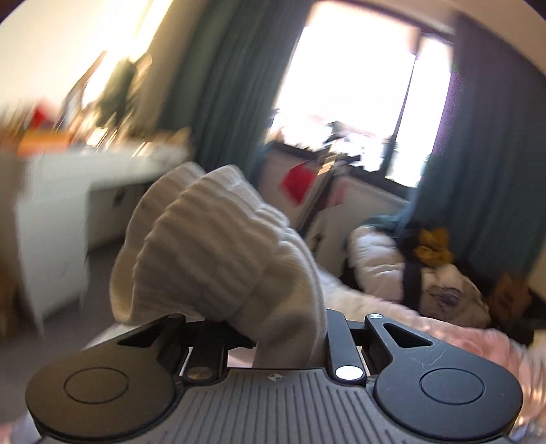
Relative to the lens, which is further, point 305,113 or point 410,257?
point 305,113

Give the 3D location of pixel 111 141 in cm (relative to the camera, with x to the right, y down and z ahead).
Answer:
(-87.4, -50.9, 107.4)

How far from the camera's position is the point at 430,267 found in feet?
3.587

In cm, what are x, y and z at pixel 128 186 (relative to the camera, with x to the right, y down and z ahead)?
(-106.7, -36.7, 158.3)

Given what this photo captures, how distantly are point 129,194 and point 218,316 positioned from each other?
1.902 metres

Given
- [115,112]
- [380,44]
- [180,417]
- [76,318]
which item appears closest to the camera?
[180,417]

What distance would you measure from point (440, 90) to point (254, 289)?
2006 millimetres

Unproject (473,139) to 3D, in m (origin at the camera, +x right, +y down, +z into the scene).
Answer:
(1.278, -0.635, 1.200)

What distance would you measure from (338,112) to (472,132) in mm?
945

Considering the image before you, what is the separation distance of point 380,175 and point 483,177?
2.505 feet

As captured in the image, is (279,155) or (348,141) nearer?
(348,141)

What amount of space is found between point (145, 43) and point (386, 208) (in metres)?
1.889

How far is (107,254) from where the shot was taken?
4.873 ft

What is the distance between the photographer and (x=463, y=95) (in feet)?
3.655

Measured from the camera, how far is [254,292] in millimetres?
85

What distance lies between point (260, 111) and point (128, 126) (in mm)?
824

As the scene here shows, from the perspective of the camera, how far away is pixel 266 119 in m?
1.450

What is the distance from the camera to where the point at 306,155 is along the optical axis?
159.6 centimetres

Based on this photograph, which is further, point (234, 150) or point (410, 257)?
point (234, 150)

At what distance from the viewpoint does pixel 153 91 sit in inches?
55.32

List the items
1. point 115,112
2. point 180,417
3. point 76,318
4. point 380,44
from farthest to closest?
point 380,44 → point 115,112 → point 76,318 → point 180,417

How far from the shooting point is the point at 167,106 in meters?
1.573

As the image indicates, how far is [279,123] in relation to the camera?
1.663m
